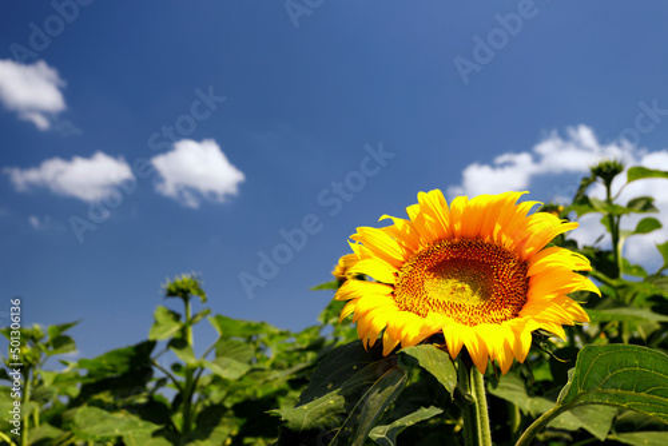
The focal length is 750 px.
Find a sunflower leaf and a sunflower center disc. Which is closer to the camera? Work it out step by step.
Sunflower leaf: pixel (432, 363), depth ≈ 60.0 cm
Sunflower center disc: pixel (464, 282), depth ≈ 75.9 cm
Compare the depths: 60.0 < 75.9
Closer: sunflower leaf
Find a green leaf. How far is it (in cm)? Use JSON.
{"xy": [346, 390], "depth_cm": 64.1}
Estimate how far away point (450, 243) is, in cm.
79.9
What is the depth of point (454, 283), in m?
0.764
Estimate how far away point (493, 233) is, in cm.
78.4
